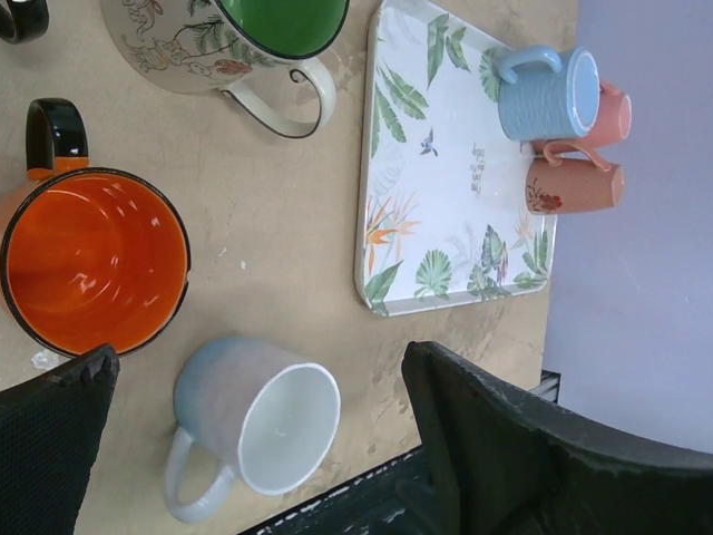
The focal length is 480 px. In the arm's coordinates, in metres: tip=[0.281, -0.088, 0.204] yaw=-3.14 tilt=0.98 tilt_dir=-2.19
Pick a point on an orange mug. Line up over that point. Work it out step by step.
Orange mug: pixel (82, 245)
Spot straight below the gripper: (79, 290)
Offset right in the image ≈ 0.003 m
Offset up in the image ≈ 0.027 m
Image right, in the arm's axes = (cos(yaw), sin(yaw)) = (cos(-3.14), sin(-3.14)) = (-1.000, -0.002)
Image up, in the arm's axes = (-sin(yaw), cos(yaw)) = (0.002, -1.000)
Move = offset right × image right + offset up × image up = 0.003 × (-1.000, -0.002) + 0.027 × (0.002, -1.000) = (-0.003, -0.027) m
New position = tip + move = (0.281, -0.088) + (-0.003, -0.027) = (0.278, -0.115) m
Length of the move = √((-0.003)² + (-0.027)²) = 0.027 m
Lined up before moving (within 0.02 m)? 0.027 ≥ 0.02, so no
